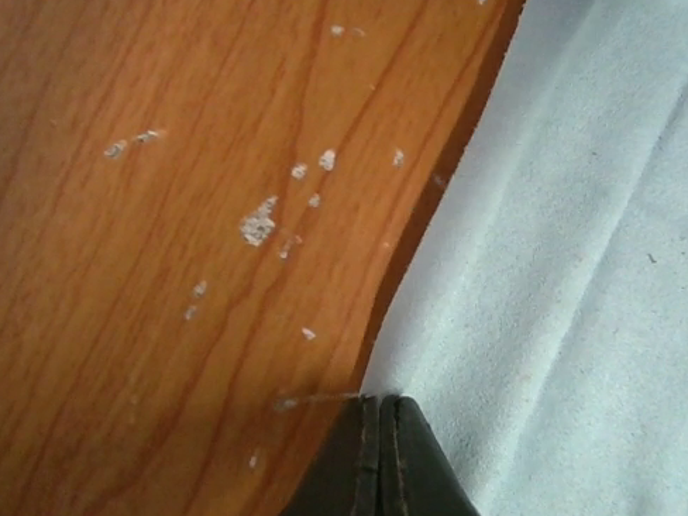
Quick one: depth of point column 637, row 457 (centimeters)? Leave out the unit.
10.6

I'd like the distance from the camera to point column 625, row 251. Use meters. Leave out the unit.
0.104

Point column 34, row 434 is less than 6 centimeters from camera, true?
no

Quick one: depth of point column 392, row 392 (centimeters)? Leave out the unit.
9.9

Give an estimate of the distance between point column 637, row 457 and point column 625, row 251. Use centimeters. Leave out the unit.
4.0

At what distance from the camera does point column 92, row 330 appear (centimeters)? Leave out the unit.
9.5

